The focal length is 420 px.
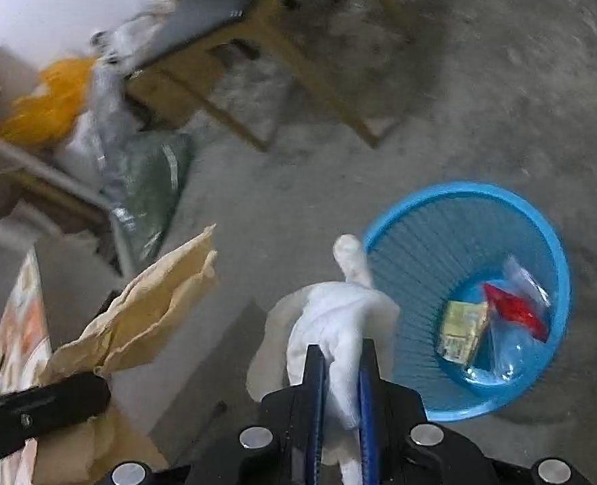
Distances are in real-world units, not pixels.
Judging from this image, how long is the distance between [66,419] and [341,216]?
712 millimetres

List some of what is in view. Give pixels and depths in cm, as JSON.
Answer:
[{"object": "white cloth glove", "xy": [341, 314], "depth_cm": 12.1}, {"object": "bag", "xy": [153, 302], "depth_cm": 14.1}]

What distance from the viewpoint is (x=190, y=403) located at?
0.903 meters

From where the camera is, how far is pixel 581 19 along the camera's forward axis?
0.606 meters

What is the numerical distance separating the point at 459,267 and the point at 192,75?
1.225m

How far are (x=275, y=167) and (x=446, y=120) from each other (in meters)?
0.441

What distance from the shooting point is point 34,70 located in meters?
1.714

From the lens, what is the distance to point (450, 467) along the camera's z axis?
6.4 cm

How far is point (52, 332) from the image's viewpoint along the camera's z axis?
0.403m

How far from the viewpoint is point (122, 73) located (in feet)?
4.226

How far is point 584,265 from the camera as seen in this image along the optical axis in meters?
0.483

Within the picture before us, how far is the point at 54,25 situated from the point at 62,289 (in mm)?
1874

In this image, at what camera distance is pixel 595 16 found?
58.6 centimetres

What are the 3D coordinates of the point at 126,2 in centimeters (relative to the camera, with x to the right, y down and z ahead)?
(-91.5, -123.6, 175.6)

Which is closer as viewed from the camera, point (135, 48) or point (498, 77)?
point (498, 77)

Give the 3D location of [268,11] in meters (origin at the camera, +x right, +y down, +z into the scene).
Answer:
(-0.053, -0.356, 0.568)

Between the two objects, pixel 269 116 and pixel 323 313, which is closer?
pixel 323 313

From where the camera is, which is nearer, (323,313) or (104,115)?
(323,313)
